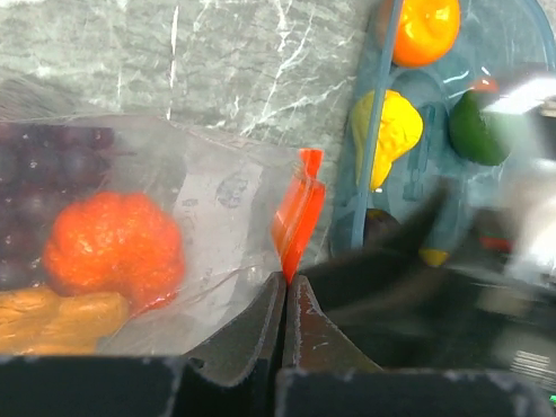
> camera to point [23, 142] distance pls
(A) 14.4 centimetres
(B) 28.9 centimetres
(B) 28.9 centimetres
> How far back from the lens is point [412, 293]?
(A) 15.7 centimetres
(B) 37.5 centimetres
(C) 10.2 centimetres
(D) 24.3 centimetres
(A) 15.7 centimetres
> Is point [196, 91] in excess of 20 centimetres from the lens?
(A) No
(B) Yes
(B) Yes
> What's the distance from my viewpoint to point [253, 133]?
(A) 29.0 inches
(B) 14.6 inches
(B) 14.6 inches
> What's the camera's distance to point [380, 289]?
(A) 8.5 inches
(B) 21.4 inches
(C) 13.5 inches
(A) 8.5 inches
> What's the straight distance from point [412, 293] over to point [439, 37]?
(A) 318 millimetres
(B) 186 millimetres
(A) 318 millimetres
